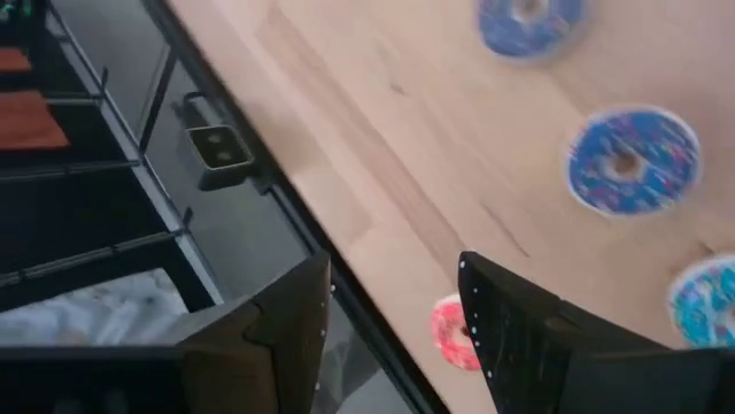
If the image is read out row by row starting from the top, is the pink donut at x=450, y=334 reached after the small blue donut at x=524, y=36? yes
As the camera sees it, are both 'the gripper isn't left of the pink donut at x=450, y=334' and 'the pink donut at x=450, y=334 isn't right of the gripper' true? no
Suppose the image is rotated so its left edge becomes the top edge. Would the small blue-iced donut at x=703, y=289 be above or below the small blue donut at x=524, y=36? below
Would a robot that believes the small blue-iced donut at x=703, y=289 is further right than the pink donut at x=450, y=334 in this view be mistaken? no
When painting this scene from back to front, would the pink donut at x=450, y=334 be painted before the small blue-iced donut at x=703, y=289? yes
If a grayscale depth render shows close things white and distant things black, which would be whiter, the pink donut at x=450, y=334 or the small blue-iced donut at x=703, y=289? the small blue-iced donut
